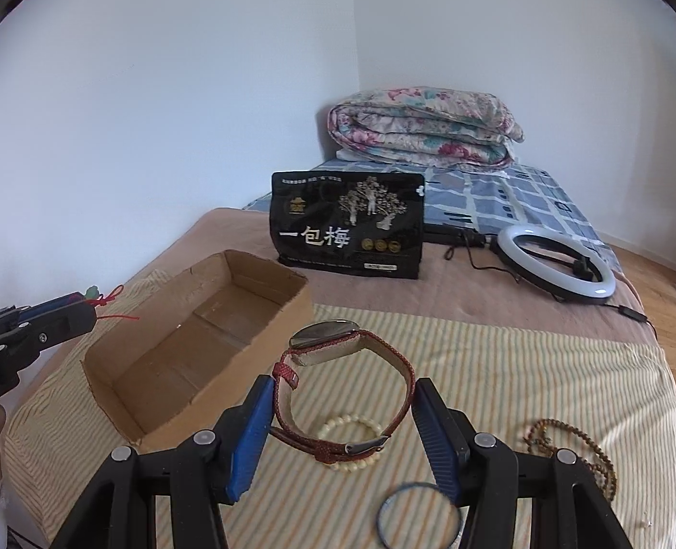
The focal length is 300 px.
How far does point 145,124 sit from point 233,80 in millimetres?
300

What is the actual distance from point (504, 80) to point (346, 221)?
137.6 cm

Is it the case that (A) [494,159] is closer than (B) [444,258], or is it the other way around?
(B) [444,258]

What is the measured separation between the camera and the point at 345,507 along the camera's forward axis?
18.1 cm

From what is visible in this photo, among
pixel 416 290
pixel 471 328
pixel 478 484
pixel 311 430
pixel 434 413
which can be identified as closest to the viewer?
pixel 478 484

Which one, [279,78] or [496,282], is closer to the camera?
[496,282]

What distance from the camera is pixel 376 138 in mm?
1061

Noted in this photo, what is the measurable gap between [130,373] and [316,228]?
0.339 m

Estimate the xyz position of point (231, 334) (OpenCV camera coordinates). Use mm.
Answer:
(-132, 72, 346)

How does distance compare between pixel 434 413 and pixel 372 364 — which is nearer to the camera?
pixel 434 413

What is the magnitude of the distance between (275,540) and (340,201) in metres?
0.419

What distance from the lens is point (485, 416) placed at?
236mm

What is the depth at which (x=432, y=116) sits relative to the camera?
93.9 centimetres

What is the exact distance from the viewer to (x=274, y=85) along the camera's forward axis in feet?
2.637

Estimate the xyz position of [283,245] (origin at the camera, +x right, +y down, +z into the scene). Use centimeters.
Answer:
(-8.8, -4.7, 47.2)

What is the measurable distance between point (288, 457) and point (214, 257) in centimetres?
29.1

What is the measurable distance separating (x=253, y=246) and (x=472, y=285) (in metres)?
0.395

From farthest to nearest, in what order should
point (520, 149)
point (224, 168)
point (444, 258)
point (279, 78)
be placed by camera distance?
1. point (520, 149)
2. point (279, 78)
3. point (224, 168)
4. point (444, 258)

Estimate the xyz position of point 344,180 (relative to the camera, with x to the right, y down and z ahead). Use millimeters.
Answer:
(9, -137, 415)

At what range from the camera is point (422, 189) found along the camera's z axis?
15.26 inches

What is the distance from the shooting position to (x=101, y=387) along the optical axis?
0.785 ft

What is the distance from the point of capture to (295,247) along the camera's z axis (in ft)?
1.532

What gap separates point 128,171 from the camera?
458 millimetres
